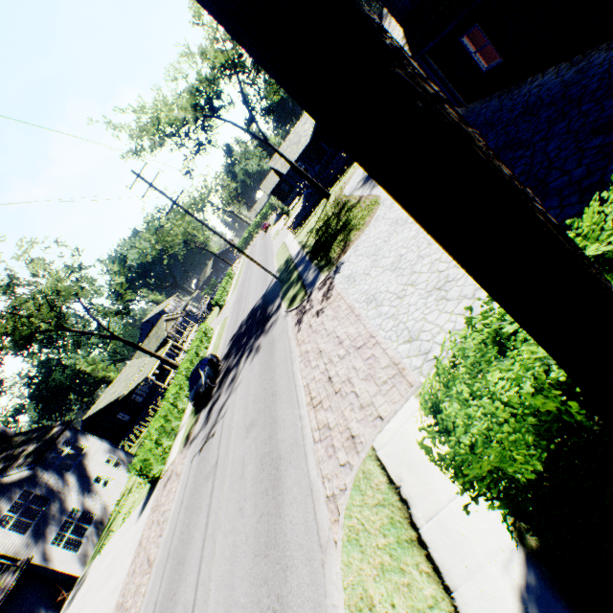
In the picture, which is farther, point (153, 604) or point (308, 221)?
point (308, 221)

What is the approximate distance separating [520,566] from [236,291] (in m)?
45.5

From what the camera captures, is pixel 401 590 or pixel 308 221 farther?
pixel 308 221

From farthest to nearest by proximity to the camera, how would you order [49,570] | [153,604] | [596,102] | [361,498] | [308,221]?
[308,221] > [49,570] > [153,604] > [596,102] > [361,498]

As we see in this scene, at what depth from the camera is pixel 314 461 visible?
7.83 m

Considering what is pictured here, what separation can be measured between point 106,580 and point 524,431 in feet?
71.9

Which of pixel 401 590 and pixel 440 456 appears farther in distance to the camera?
pixel 401 590

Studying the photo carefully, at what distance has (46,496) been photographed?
2272 cm

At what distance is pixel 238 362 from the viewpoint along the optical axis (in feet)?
66.6

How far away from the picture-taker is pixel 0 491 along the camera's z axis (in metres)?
21.2

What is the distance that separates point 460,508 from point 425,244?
7.41 m

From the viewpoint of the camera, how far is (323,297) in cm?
1439

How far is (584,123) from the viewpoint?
7.20 m

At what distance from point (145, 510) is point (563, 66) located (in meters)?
26.7

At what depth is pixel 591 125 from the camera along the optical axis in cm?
697

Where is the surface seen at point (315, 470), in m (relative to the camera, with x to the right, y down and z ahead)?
(0.23, 4.07, 7.59)

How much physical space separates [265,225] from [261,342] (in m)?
52.5

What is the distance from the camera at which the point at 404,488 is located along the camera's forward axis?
5320 mm

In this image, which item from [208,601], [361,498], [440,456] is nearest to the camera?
[440,456]

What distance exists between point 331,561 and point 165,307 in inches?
2870

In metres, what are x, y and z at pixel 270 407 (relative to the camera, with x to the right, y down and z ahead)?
(-1.40, 3.94, 11.96)

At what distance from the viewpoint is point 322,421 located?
8555mm

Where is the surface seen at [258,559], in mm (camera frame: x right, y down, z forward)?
(-1166, 6109, 7391)
